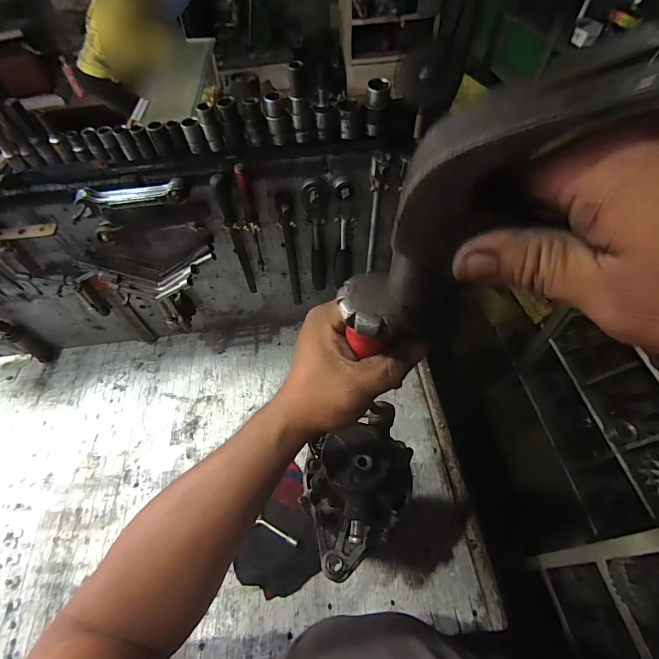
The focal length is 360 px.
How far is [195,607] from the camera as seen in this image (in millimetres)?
315

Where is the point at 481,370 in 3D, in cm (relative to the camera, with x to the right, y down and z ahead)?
(69.3, 18.5, 167.9)

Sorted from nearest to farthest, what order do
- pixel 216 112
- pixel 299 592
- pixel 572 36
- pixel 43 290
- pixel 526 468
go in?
pixel 216 112
pixel 299 592
pixel 43 290
pixel 572 36
pixel 526 468

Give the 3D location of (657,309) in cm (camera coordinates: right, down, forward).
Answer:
(10.1, -0.6, 11.4)

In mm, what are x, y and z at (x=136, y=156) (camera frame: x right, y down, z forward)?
(-270, -242, 502)

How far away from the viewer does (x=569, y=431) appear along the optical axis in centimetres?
142.5

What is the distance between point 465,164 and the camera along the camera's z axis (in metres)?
0.124

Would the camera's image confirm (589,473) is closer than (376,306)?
No

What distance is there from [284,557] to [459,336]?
1.372m

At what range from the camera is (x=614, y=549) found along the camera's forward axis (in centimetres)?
89.9

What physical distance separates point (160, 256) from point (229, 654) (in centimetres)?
63.3

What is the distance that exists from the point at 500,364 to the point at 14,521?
1649 mm

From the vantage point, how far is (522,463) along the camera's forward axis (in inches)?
59.64

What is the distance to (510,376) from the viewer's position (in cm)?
159.4

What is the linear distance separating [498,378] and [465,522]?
1.151 m

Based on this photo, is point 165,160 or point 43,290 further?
point 43,290

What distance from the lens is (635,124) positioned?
10.8 centimetres

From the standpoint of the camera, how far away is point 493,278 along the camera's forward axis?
153 mm

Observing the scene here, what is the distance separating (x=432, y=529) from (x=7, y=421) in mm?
851

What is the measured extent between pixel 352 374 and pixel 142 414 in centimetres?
64.3

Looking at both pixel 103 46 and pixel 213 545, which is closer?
pixel 213 545

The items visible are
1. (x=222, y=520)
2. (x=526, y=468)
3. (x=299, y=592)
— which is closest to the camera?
(x=222, y=520)

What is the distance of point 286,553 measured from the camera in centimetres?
57.9
